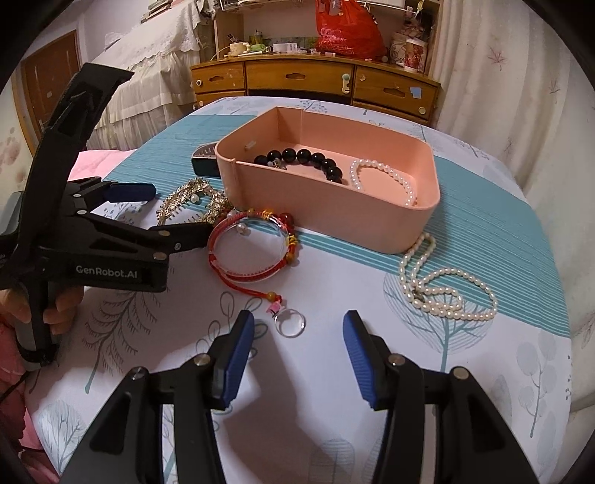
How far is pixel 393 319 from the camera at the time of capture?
0.418 feet

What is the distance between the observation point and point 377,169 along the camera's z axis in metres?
0.219

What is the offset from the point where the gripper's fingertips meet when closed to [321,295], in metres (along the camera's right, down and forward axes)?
(0.013, -0.012, 0.008)

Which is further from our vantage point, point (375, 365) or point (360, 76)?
point (360, 76)

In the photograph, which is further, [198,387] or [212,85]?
[212,85]

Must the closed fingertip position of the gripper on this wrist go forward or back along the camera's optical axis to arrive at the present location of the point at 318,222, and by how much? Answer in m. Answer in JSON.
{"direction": "forward", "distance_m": 0.029}

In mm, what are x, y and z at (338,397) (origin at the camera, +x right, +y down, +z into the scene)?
(21, 74, 102)

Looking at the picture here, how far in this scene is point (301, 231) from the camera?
16.8 centimetres

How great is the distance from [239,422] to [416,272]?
14.5cm

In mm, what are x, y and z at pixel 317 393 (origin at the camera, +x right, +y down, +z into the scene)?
(10, 72, 103)

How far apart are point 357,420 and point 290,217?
138 mm

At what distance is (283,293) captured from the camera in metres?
0.138

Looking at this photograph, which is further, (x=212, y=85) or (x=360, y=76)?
(x=212, y=85)

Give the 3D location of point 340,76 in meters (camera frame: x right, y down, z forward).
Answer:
(0.167, -0.718, 0.690)

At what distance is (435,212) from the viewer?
0.611 ft

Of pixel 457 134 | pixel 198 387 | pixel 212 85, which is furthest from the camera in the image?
pixel 212 85

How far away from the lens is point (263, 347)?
0.389 ft

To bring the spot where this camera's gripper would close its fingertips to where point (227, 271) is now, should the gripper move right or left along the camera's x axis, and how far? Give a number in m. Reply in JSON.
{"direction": "left", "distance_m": 0.048}

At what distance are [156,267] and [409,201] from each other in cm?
20.1

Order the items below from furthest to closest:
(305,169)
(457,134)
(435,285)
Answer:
(457,134) > (305,169) > (435,285)

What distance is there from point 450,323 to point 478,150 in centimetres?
40.7

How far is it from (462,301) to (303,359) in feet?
0.385

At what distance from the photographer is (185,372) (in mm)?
66

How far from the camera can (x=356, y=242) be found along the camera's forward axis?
15.9 cm

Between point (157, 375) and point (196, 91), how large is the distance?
4.331 feet

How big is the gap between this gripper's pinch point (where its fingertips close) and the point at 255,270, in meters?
0.044

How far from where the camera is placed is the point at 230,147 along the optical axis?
0.579 feet
